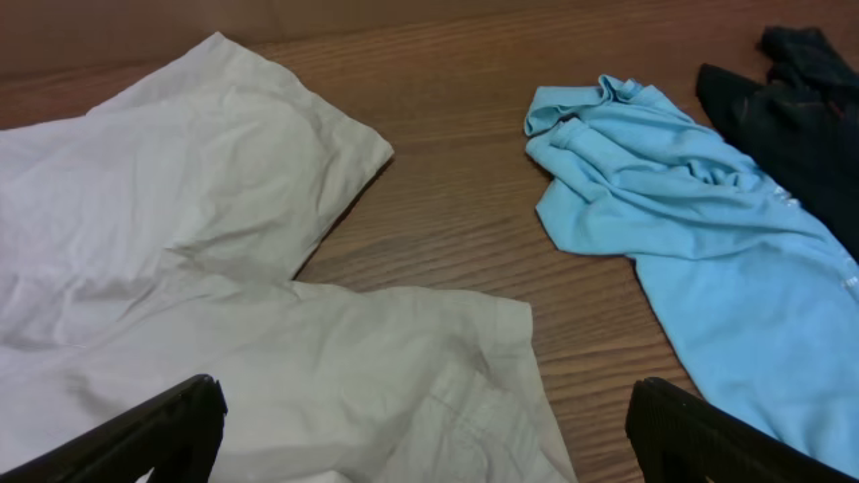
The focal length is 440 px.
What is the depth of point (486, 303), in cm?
33.2
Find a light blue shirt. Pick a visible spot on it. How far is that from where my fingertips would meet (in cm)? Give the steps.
Where the fingertips would meet: pixel (424, 399), depth: about 9.5 cm
Light blue shirt: pixel (658, 196), depth: about 35.9 cm
Forward = object depth - fingertip depth = 35.9 - 9.5 = 26.4 cm
Right of the fingertips: about 19.3 cm
Down from the fingertips: about -7.1 cm
Total distance = sqrt(forward^2 + right^2 + down^2) = sqrt(26.4^2 + 19.3^2 + (-7.1)^2) = 33.5 cm
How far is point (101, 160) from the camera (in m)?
0.36
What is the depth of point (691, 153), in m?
0.36
